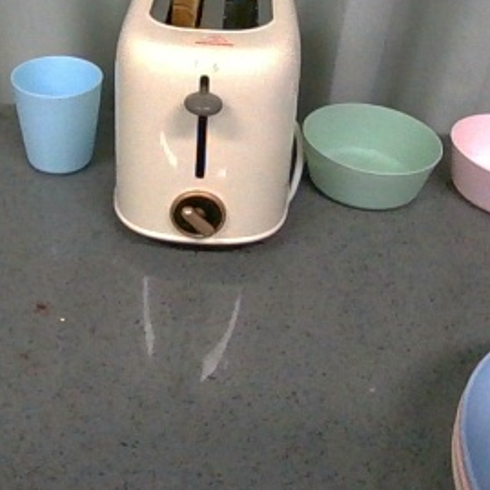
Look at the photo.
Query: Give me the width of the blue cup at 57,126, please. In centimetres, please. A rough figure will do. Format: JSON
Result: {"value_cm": 7}
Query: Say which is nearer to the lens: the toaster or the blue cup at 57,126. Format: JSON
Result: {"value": "toaster"}
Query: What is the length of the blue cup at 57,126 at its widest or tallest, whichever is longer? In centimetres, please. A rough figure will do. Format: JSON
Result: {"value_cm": 11}
